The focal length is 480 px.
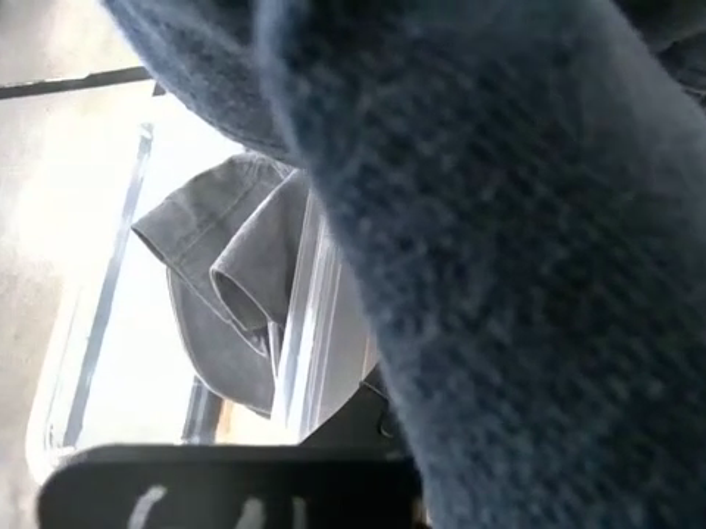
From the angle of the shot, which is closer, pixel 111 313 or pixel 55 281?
pixel 111 313

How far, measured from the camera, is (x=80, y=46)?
7.707ft

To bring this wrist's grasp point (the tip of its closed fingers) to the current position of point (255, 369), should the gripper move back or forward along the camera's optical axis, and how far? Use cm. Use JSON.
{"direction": "forward", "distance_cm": 26.9}

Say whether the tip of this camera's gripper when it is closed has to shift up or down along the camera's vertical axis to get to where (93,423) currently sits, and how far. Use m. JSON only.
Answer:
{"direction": "down", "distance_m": 0.086}

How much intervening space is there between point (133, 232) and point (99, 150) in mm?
1978

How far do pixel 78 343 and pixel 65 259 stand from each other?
6.241 ft

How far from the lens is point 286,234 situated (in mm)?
251

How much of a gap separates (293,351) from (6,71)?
10.014 feet

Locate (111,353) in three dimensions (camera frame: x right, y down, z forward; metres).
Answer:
(-0.166, 0.062, 0.345)

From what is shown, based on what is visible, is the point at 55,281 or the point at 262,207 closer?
the point at 262,207

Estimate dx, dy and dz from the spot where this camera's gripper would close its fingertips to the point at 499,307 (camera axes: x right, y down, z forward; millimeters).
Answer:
(-6, -16, -60)

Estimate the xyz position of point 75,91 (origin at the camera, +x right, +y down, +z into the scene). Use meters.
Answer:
(-1.236, -0.776, 2.260)

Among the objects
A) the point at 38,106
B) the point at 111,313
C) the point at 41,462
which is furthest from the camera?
the point at 38,106

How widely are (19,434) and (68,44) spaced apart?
176.0 centimetres

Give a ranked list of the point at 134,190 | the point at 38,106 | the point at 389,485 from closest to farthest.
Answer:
the point at 389,485
the point at 134,190
the point at 38,106

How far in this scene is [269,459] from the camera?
35mm

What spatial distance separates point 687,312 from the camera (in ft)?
0.14

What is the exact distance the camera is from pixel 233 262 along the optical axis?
235 millimetres

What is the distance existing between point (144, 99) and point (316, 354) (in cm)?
209.5

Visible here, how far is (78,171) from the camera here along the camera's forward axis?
209.3 centimetres

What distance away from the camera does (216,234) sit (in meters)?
0.36

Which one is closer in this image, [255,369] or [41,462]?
[41,462]

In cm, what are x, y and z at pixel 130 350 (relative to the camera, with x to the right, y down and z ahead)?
(-15.8, 6.2, 35.6)

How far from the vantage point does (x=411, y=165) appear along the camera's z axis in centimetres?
4.9

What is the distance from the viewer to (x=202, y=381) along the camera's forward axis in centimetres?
39.7

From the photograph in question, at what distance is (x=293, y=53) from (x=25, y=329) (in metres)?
2.32

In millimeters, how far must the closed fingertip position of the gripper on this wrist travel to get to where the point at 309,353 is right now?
141
